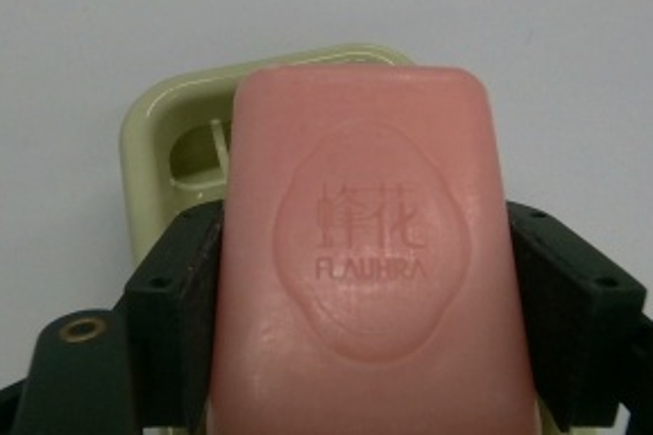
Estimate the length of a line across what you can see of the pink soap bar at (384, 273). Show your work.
Real size ≈ 4.9 cm
Opposite edges: (221, 273), (513, 273)
Size in the image = 513 - 221 = 292 px
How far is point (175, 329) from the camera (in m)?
0.068
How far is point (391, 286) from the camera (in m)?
0.078
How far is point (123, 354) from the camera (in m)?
0.061
